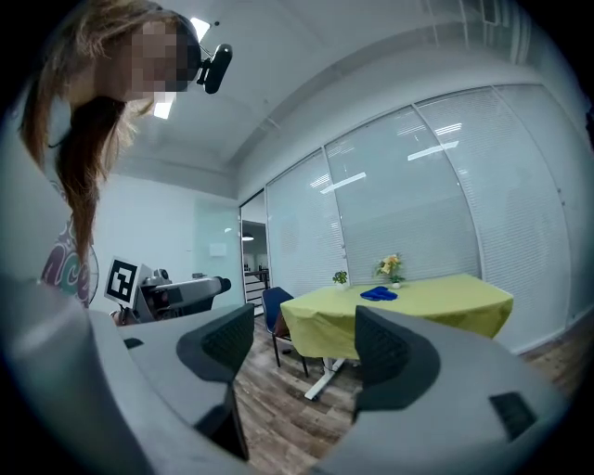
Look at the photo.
Give me the depth of the towel at (x=379, y=293). I need it in m. Roughly is fine. Tell me briefly.
=> Along the camera's viewing axis, the towel at (x=379, y=293) is 0.7 metres out.
What's the distance from my viewpoint to the point at (x=311, y=217), in m? Roughly is fine. Tell me briefly.
=> From the lens, the point at (x=311, y=217) is about 1.6 metres away.
How far away from the viewer does the point at (x=254, y=152) sit, in m? Roughly is fine. Tell me briefly.
=> Seen from the camera, the point at (x=254, y=152) lies at a depth of 2.5 metres.
